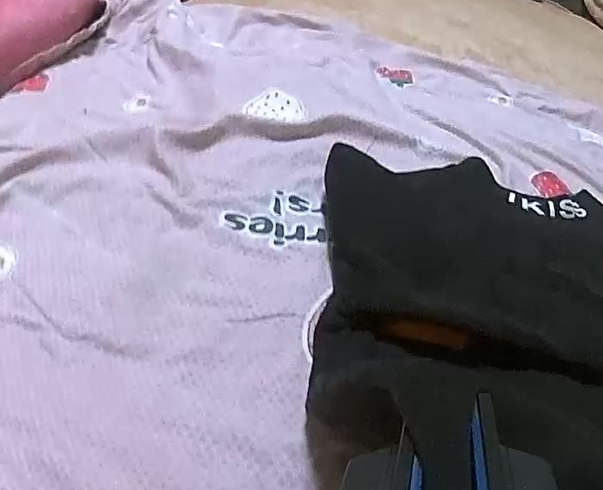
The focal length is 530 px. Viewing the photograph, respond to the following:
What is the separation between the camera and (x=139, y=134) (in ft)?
1.307

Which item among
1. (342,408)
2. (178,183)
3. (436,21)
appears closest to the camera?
(342,408)

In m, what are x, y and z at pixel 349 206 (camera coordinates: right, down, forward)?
(0.033, -0.027, 0.366)

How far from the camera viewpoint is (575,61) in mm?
1070

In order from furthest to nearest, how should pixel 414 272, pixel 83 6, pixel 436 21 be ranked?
pixel 436 21 → pixel 83 6 → pixel 414 272

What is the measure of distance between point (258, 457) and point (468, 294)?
6.83 inches

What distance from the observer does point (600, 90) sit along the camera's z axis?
0.939 m

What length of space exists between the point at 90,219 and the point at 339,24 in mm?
545

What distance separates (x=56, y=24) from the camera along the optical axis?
1.752 ft

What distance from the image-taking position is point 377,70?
0.655 metres

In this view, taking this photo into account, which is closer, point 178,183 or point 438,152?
point 178,183

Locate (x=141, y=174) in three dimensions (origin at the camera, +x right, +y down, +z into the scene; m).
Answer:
(-0.123, -0.053, 0.385)

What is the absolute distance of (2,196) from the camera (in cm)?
35.3

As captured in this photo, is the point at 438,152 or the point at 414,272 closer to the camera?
the point at 414,272

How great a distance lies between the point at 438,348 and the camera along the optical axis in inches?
11.93

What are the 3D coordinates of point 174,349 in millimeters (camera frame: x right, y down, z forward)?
(-73, 56, 287)

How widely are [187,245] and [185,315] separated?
59mm

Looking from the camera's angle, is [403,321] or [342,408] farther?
[403,321]

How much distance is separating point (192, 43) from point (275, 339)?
0.414 metres

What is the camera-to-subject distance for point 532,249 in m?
0.386

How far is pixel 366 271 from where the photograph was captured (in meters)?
0.328

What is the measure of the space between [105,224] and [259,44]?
402mm

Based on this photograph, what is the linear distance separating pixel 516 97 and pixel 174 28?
0.477 m
